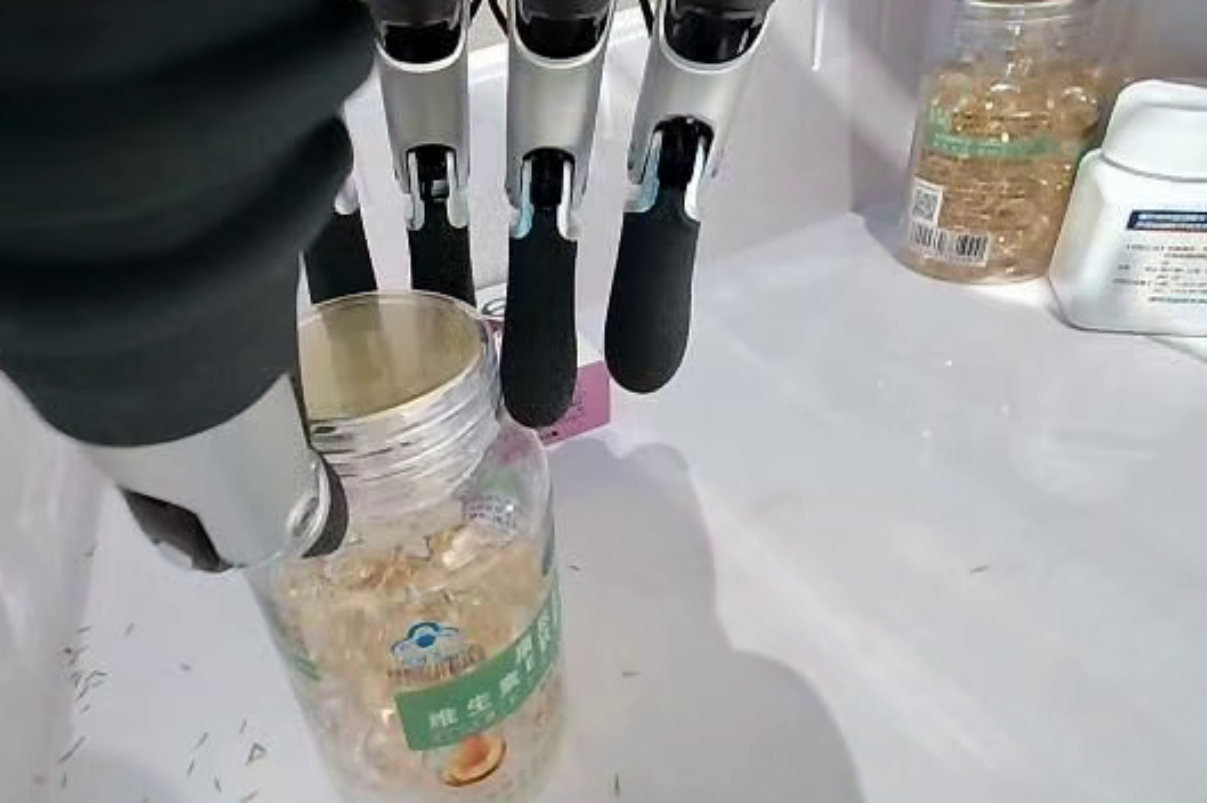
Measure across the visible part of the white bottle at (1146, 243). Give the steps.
Actual size ~ 7.0 cm
Endpoints: (1146, 80), (1146, 331)
Size in the image = 331 - 80 = 251 px
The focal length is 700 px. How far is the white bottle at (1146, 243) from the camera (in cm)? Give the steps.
Distance = focal length * actual size / size in the image = 700 * 7.0 / 251 = 19.5 cm
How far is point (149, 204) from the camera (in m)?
0.043
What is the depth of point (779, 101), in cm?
25.9
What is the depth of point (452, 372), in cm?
11.1
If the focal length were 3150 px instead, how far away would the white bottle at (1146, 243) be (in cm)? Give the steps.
Distance = focal length * actual size / size in the image = 3150 * 7.0 / 251 = 87.8 cm
